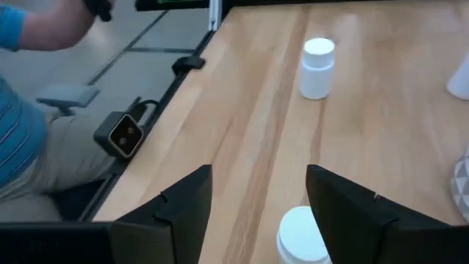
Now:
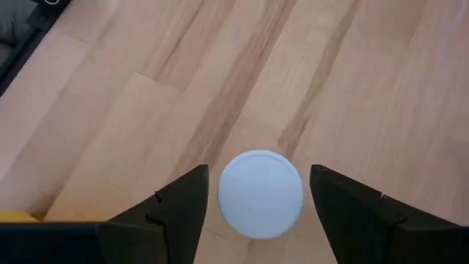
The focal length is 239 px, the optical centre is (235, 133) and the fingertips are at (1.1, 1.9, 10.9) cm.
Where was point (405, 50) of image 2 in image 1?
[361, 139]
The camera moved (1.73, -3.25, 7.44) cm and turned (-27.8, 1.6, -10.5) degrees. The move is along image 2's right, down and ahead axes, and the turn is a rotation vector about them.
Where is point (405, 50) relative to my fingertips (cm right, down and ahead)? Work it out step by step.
Same point in image 1: (361, 139)
Lens distortion: small
With the camera's turn undone = (361, 139) rotated by (27.8, -1.6, 10.5) degrees = (371, 42)
Shift in x = 371 - 405 = -34 px
Pixels from centre = 371 - 235 = 136 px
Depth = (focal length × move right - pixels from centre × move ahead) / shift = (239 × 1.73 - 136 × 7.44) / (-34) = (413.47 - 1011.84) / (-34) = -598.37 / (-34) = 17.6 cm
Right of the camera ≈ 12.7 cm
Down from the camera ≈ -6.2 cm
Offset = (right, down, depth) - fingertips = (12.7, -6.2, 17.6) - (1.1, 1.9, 10.9) = (11.6, -8.1, 6.7) cm
If I closed now, would that point be between the fingertips? no
